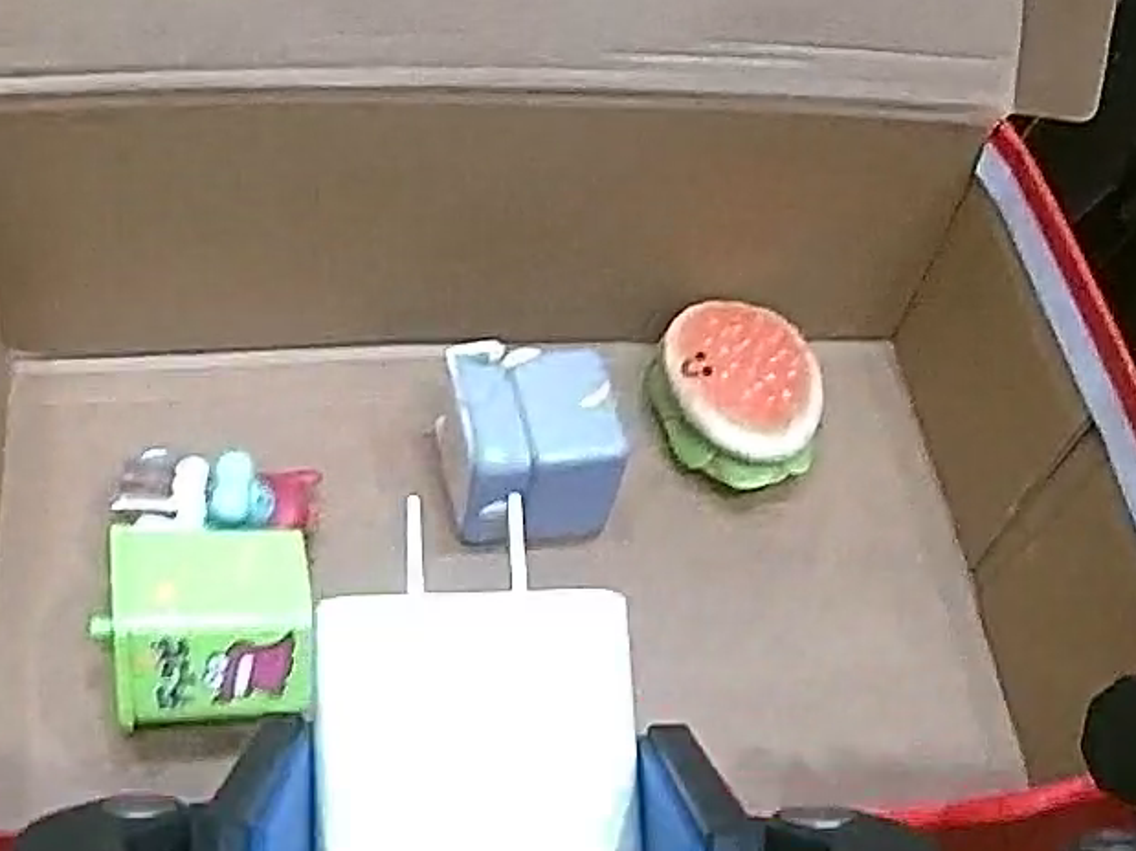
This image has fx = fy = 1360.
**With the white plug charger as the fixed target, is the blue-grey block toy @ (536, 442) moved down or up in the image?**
down

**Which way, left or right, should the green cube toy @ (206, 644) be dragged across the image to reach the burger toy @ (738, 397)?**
right

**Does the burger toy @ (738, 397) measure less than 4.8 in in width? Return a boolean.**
true

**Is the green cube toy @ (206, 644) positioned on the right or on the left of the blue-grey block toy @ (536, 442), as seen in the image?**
left

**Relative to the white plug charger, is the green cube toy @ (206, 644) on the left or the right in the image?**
left

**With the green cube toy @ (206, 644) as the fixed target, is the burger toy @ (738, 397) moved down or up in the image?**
down

